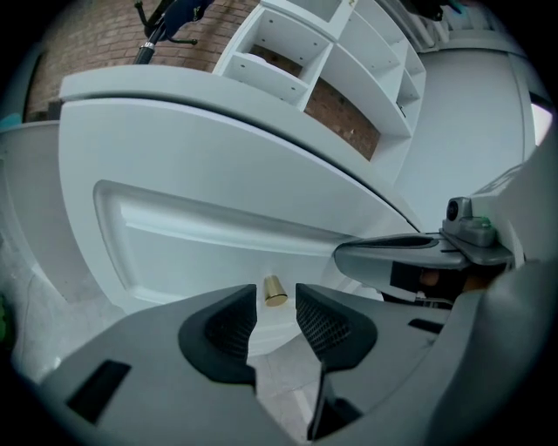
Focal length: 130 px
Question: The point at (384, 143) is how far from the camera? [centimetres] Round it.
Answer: 70 centimetres

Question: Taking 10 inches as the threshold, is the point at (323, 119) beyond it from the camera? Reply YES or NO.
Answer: YES

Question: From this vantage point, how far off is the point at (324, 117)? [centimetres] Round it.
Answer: 64 centimetres

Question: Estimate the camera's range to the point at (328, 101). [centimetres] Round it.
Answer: 60 centimetres

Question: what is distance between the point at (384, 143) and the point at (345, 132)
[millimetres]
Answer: 302 millimetres

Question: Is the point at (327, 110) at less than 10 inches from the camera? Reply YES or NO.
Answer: NO

